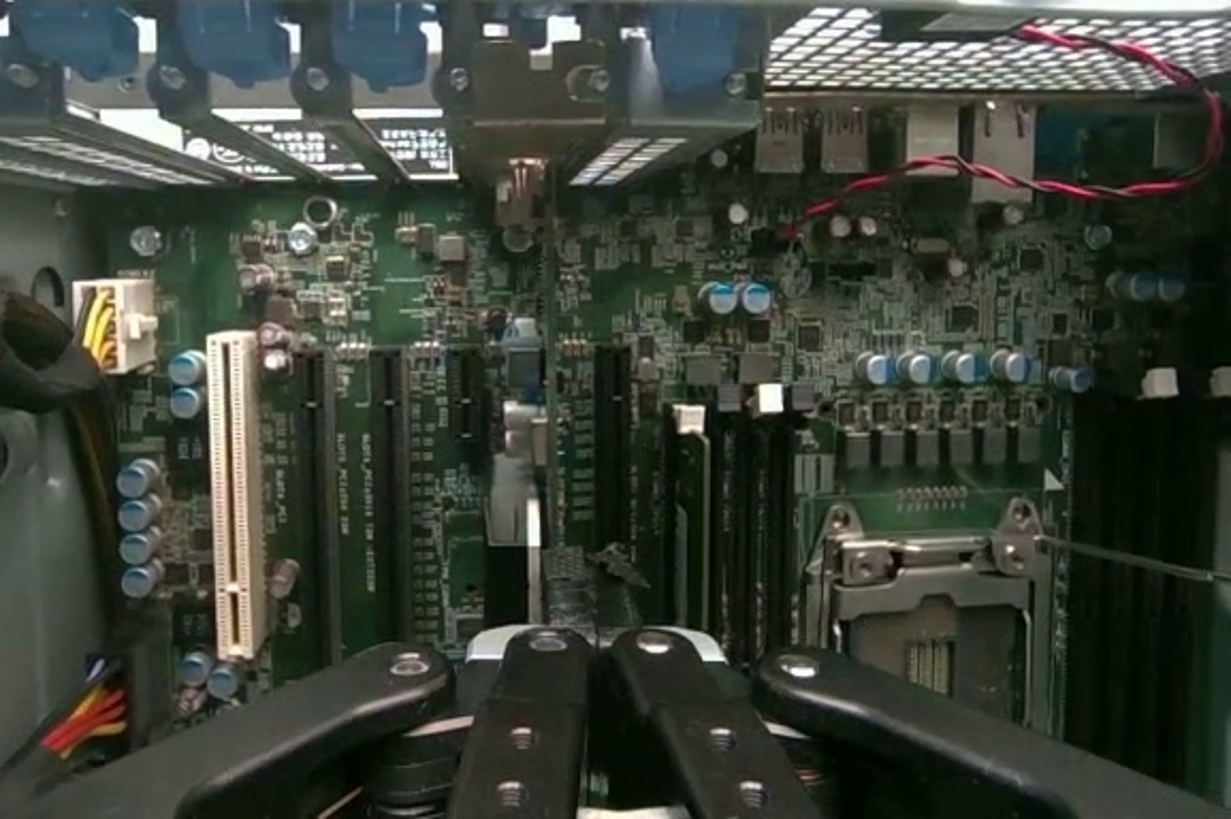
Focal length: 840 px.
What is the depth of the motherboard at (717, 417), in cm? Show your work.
Real span ≈ 27.4 cm
Endpoints: (120, 411), (1072, 421)
Apparent span = sqrt((1072 - 120)^2 + (421 - 411)^2) = 952 px
Distance from the camera = focal length * real span / apparent span = 840 * 27.4 / 952 = 24.2 cm
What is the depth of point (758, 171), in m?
0.234
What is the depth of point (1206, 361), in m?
0.248
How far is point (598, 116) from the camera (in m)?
0.123
